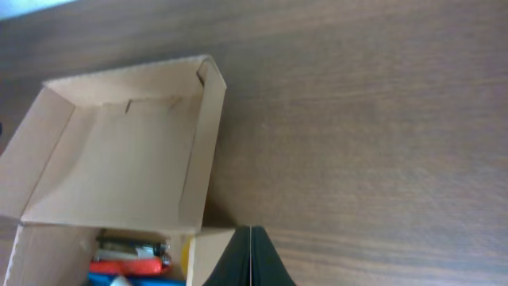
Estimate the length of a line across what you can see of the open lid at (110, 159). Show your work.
True span ~ 14.4 cm
Edge pixels: (105, 227), (117, 69)
Apparent span = sqrt((117 - 105)**2 + (227 - 69)**2) = 158 px
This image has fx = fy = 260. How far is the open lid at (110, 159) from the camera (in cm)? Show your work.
Distance from the camera = focal length * true span / apparent span = 260 * 14.4 / 158 = 23.7 cm
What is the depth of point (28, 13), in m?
0.53
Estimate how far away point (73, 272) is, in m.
0.29
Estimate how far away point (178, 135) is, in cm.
23.6
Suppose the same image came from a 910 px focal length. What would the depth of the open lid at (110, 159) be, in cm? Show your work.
Distance from the camera = focal length * true span / apparent span = 910 * 14.4 / 158 = 82.9 cm
